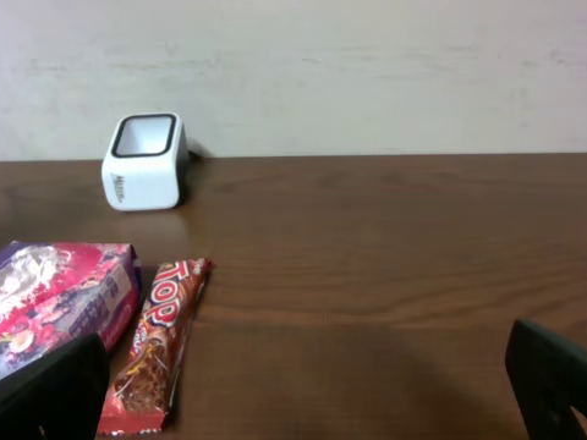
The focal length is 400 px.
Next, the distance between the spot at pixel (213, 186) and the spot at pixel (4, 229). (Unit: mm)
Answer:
250 millimetres.
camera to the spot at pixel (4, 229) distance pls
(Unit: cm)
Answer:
46.9 centimetres.
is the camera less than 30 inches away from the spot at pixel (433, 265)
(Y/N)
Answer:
Y.
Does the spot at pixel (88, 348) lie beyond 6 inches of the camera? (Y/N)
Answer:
N.
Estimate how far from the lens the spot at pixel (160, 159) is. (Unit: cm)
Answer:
46.2 centimetres.
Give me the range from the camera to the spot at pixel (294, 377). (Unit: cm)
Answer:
28.0 centimetres.
